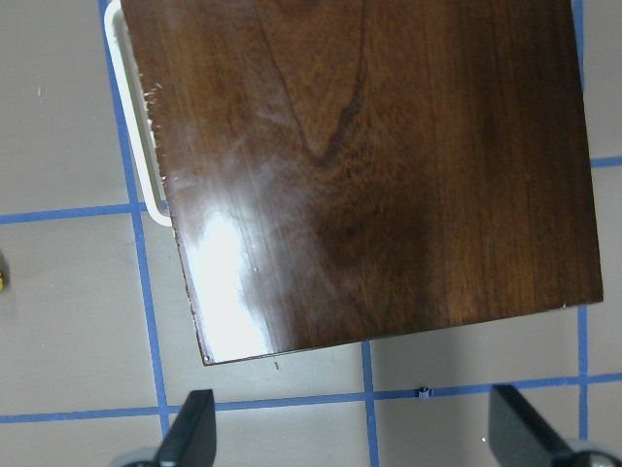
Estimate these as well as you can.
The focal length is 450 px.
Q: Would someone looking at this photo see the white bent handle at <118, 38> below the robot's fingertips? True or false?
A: False
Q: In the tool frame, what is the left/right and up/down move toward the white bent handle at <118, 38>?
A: 6.1 inches left, 7.0 inches up
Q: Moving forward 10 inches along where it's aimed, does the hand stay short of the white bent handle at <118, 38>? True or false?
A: False
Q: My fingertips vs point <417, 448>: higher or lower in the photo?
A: Higher
